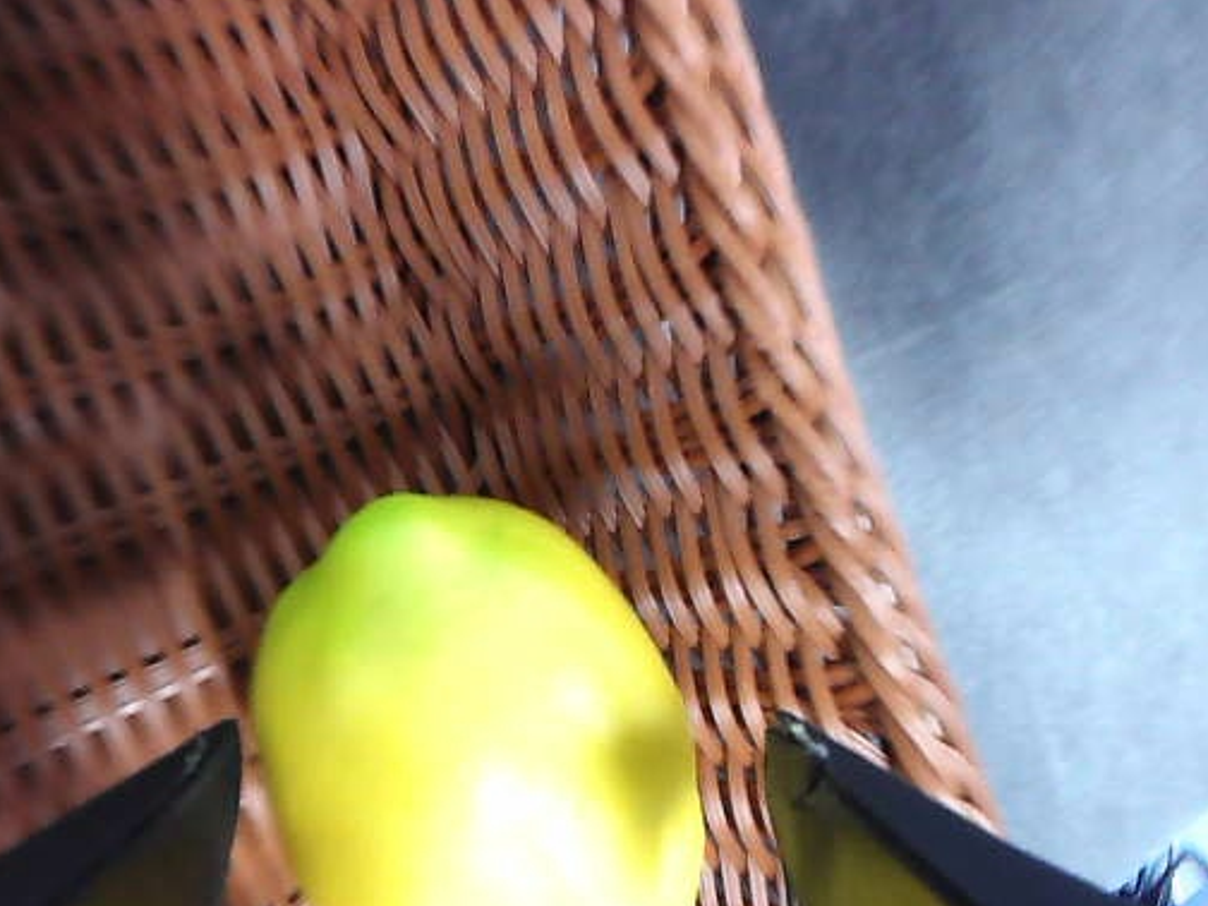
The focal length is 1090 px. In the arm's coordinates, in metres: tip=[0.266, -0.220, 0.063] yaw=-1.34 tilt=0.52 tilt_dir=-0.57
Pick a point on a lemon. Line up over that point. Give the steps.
Lemon: at (475, 763)
Spot straight below the gripper: (506, 753)
Offset right in the image ≈ -0.007 m
Offset up in the image ≈ 0.001 m
Image right, in the arm's axes = (cos(yaw), sin(yaw)) = (cos(-1.34), sin(-1.34)) = (0.229, -0.973)
Image up, in the arm's axes = (-sin(yaw), cos(yaw)) = (0.973, 0.229)
Move = offset right × image right + offset up × image up = -0.007 × (0.229, -0.973) + 0.001 × (0.973, 0.229) = (-0.001, 0.007) m
Target = tip + move = (0.266, -0.220) + (-0.001, 0.007) = (0.265, -0.213) m
Length of the move = √((-0.001)² + 0.007²) = 0.007 m
Lined up to begin with (within 0.02 m)? 0.007 < 0.02, so yes
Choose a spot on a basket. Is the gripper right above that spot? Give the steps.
Basket: at (202, 317)
Spot straight below the gripper: (506, 753)
Offset right in the image ≈ -0.030 m
Offset up in the image ≈ 0.059 m
Image right, in the arm's axes = (cos(yaw), sin(yaw)) = (cos(-1.34), sin(-1.34)) = (0.229, -0.973)
Image up, in the arm's axes = (-sin(yaw), cos(yaw)) = (0.973, 0.229)
Move = offset right × image right + offset up × image up = -0.030 × (0.229, -0.973) + 0.059 × (0.973, 0.229) = (0.051, 0.043) m
Target = tip + move = (0.266, -0.220) + (0.051, 0.043) = (0.317, -0.177) m
Length of the move = √(0.051² + 0.043²) = 0.067 m
Lined up (within 0.02 m)? 0.067 ≥ 0.02, so no
